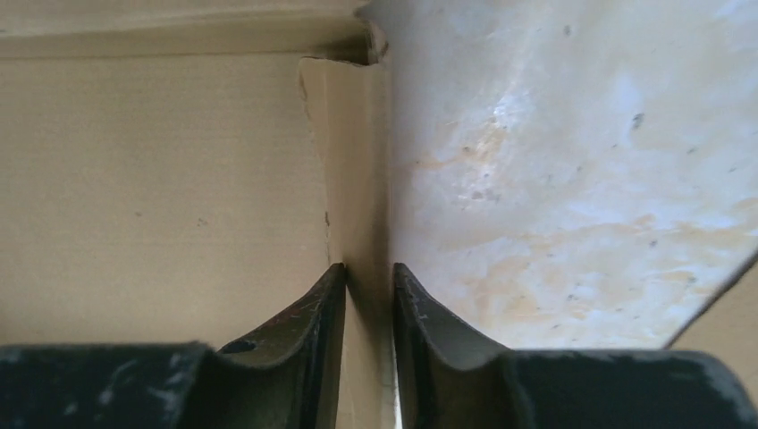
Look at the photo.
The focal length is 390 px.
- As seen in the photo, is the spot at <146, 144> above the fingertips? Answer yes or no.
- Yes.
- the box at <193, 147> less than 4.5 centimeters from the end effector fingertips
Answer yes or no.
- No.
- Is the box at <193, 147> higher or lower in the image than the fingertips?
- Higher.
